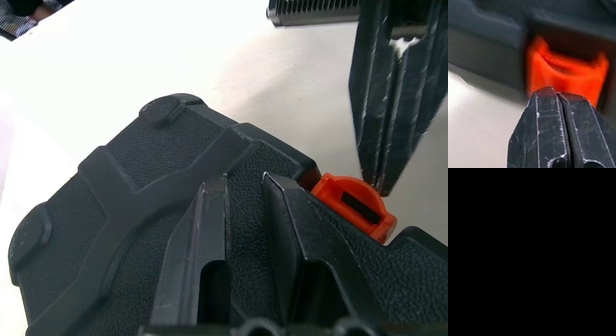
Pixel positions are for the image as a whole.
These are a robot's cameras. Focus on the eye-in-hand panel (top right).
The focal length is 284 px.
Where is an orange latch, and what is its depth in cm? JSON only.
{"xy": [567, 69], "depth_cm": 9.7}
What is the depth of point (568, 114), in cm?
7.8
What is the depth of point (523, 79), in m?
0.114
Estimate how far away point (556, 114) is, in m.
0.076
